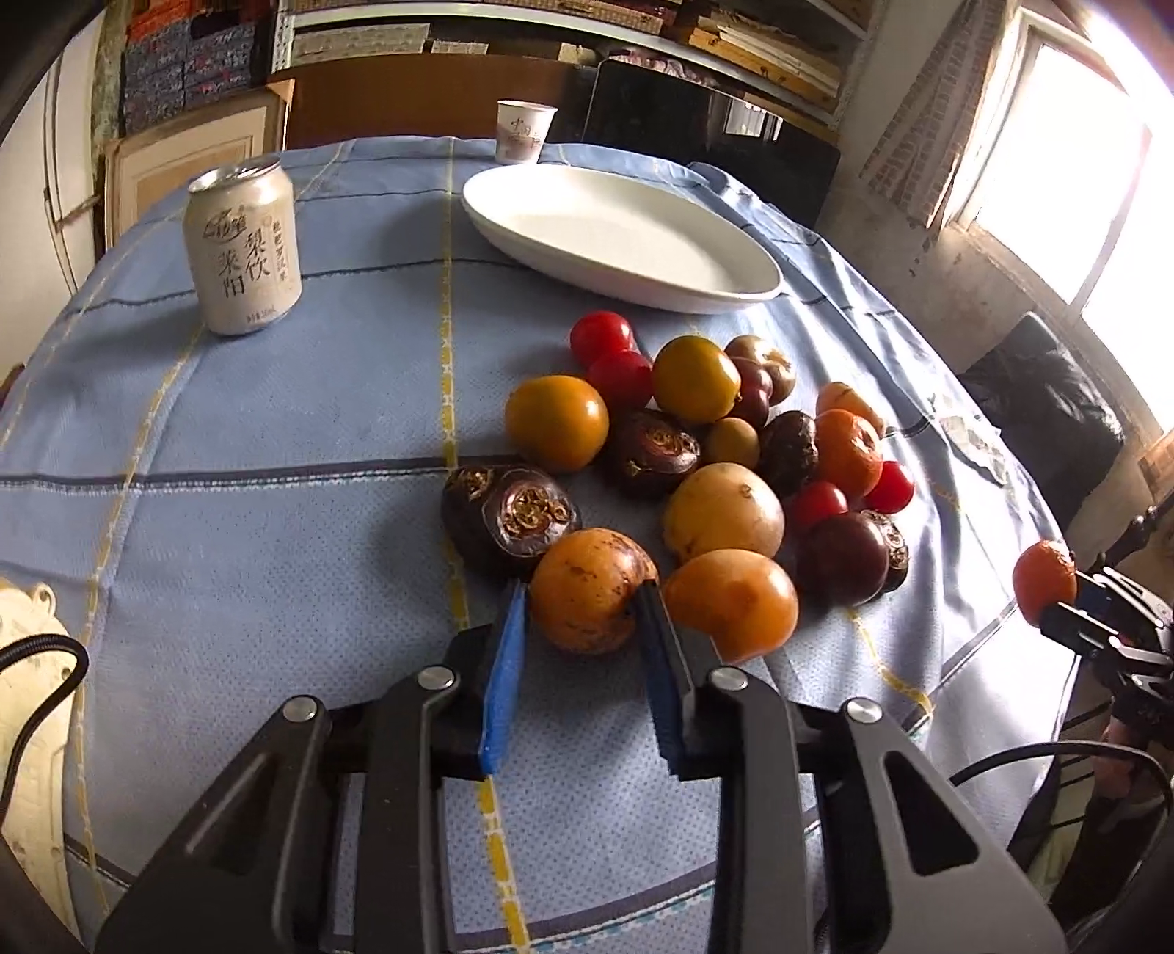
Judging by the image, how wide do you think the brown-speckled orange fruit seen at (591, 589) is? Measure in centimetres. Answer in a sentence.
Measured across, the brown-speckled orange fruit seen at (591, 589) comes to 2.6 centimetres.
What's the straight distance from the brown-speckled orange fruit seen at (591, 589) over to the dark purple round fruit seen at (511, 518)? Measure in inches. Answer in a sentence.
The distance of the brown-speckled orange fruit seen at (591, 589) from the dark purple round fruit seen at (511, 518) is about 1.5 inches.
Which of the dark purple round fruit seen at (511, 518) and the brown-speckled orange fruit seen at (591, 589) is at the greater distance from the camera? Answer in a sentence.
When the dark purple round fruit seen at (511, 518) and the brown-speckled orange fruit seen at (591, 589) are compared by camera distance, the farther is the dark purple round fruit.
